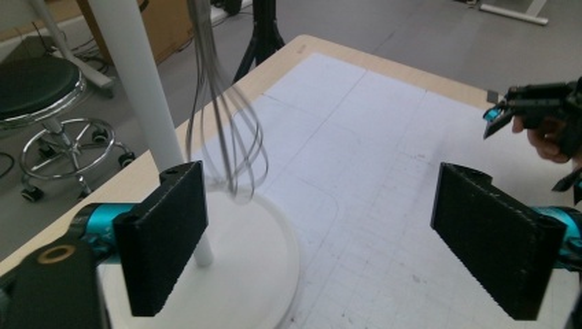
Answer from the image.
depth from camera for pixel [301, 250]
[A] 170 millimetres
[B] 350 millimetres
[B] 350 millimetres
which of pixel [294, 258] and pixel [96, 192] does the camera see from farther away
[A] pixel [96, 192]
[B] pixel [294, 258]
[A] pixel [96, 192]
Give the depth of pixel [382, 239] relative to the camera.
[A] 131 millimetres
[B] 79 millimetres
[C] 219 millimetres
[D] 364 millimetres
[D] 364 millimetres
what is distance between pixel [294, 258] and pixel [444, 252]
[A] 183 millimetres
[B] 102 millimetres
[A] 183 millimetres
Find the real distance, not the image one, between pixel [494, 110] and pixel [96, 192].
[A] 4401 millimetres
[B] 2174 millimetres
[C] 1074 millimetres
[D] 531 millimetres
[D] 531 millimetres
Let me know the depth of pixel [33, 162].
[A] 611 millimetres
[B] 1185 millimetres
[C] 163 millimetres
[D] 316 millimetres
[B] 1185 millimetres
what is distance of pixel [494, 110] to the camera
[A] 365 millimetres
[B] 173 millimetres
[A] 365 millimetres
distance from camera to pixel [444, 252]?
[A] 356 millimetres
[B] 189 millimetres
[A] 356 millimetres
